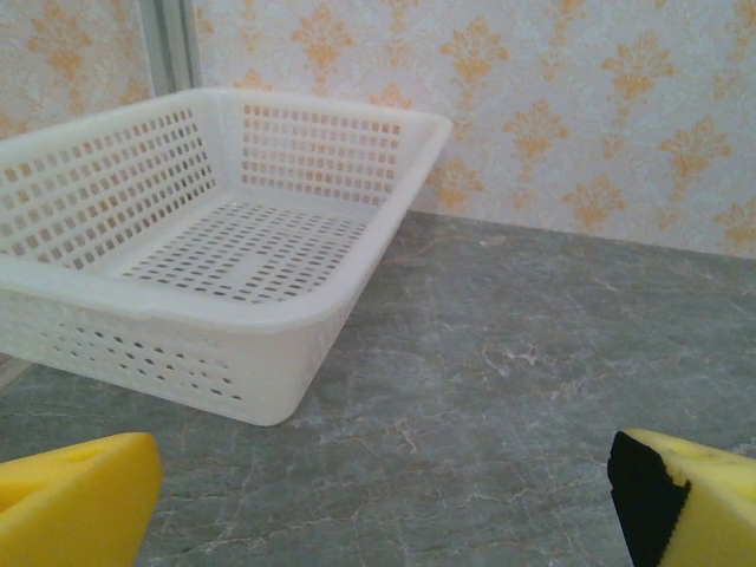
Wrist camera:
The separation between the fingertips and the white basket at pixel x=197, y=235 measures 365 mm.
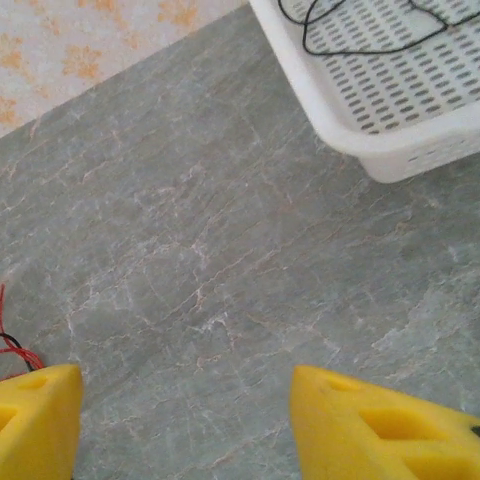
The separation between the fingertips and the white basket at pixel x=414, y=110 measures 322 mm.
